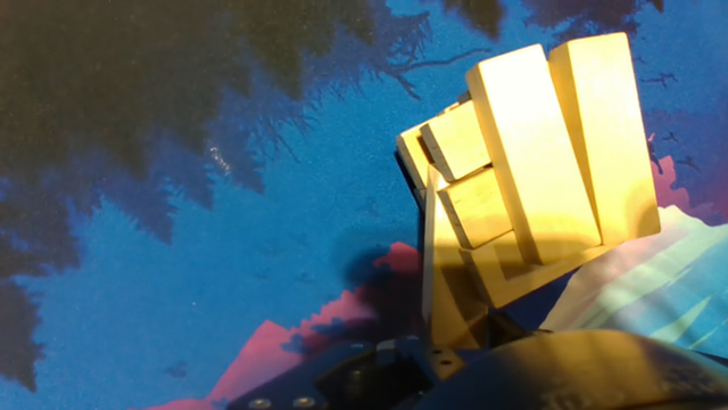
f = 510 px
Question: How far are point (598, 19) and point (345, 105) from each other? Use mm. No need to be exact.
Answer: The distance is about 148 mm.

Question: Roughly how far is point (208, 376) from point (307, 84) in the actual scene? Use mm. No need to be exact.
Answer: My estimate is 150 mm.

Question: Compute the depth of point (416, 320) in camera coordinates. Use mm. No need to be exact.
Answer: About 266 mm.

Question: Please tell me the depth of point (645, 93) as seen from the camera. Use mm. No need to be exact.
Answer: Approximately 286 mm.

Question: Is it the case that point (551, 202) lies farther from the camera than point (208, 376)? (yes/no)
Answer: no

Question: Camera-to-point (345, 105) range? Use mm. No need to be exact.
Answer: It's 260 mm away.

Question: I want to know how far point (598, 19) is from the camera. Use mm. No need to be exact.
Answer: 282 mm from the camera.

